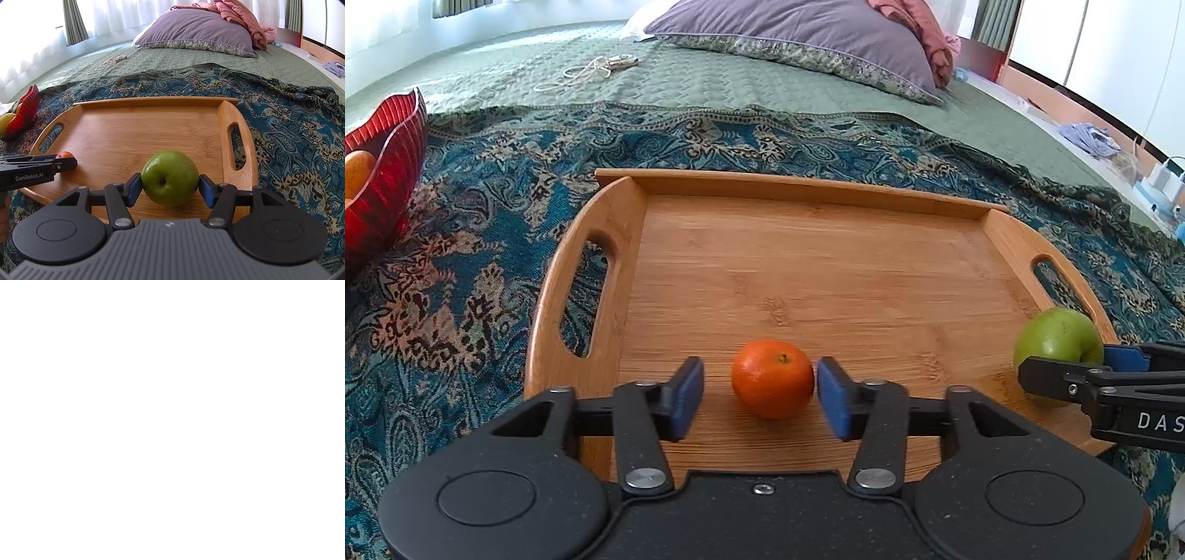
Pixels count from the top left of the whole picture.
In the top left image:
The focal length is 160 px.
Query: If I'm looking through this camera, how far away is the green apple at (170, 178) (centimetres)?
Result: 11.7 cm
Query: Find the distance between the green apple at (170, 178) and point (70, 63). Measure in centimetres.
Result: 142.3 cm
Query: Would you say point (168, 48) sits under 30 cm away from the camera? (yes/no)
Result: no
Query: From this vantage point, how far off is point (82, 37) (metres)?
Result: 1.219 m
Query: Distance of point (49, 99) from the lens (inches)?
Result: 19.0 in
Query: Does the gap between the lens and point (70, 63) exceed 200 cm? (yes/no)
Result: no
